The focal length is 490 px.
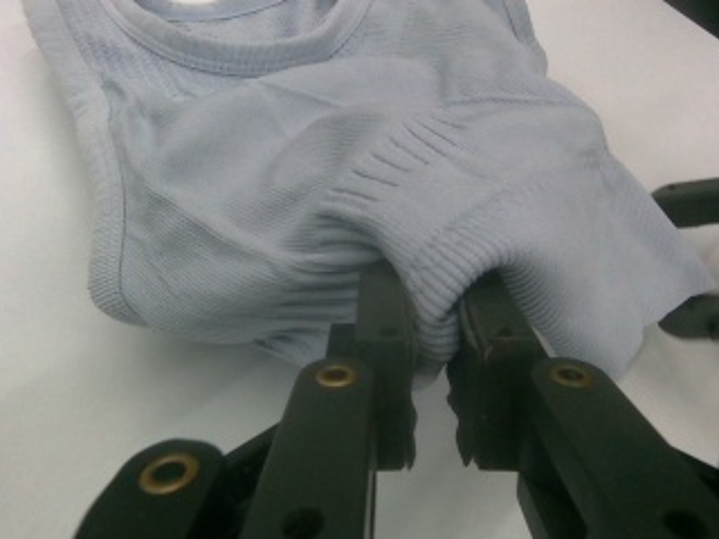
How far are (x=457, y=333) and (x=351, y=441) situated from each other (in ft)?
0.123

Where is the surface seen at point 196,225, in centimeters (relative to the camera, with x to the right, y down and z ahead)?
(-4.2, -1.1, 12.6)

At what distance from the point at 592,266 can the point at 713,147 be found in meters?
0.286

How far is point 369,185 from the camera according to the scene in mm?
107

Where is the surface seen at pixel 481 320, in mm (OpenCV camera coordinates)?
(21, 9, 83)

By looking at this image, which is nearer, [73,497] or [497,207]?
[497,207]

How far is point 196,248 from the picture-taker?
0.413 ft

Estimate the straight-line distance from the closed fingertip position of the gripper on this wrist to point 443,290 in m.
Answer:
0.022

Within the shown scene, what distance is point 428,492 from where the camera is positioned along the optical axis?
0.170 meters

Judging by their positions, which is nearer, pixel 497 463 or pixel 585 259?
pixel 497 463

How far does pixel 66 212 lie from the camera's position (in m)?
0.201

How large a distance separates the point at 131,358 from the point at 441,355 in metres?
0.129

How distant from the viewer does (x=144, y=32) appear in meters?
0.207

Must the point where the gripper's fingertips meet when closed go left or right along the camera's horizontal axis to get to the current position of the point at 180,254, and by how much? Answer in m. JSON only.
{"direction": "left", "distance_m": 0.060}

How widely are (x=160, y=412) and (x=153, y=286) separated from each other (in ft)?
0.209

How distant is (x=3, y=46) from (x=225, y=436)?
0.220 meters

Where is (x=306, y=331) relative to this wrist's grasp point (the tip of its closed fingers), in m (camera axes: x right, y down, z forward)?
(-0.029, 0.010, 0.027)

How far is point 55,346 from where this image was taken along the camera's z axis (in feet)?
0.567

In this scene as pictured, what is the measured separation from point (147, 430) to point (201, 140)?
0.098 meters

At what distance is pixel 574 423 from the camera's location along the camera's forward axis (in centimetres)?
6.1

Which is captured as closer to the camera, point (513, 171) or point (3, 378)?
point (513, 171)

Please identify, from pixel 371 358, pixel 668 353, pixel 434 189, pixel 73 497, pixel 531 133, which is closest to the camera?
pixel 371 358

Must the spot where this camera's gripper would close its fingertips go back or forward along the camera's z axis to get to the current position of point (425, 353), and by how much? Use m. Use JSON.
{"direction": "back", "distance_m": 0.021}

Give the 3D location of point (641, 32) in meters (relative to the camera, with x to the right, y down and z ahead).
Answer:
(0.230, -0.193, 0.386)

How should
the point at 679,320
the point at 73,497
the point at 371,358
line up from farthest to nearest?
the point at 679,320
the point at 73,497
the point at 371,358

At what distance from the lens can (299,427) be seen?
2.46 inches

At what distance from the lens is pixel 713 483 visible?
6.0cm
